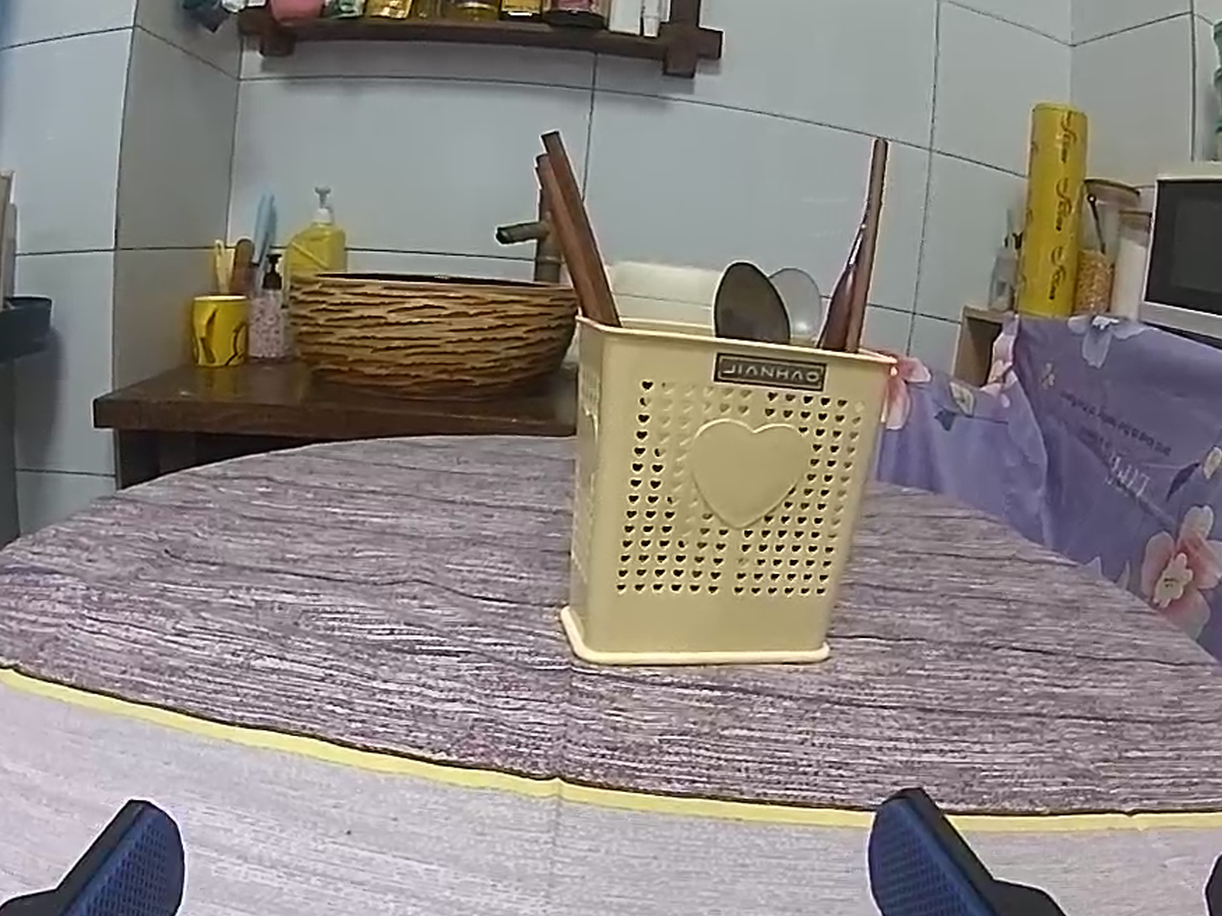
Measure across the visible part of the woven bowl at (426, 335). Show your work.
Actual size ≈ 13.6 cm
Opposite edges: (432, 393), (434, 277)
Size in the image = √((434 - 432)² + (393 - 277)²) = 116 px
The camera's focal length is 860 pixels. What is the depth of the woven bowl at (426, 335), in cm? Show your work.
Distance from the camera = focal length · actual size / size in the image = 860 · 13.6 / 116 = 100.8 cm
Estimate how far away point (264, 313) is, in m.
1.22
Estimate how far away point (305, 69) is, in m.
1.22
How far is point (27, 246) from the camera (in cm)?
93.3
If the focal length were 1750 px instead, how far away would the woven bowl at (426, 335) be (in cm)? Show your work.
Distance from the camera = focal length · actual size / size in the image = 1750 · 13.6 / 116 = 205.2 cm
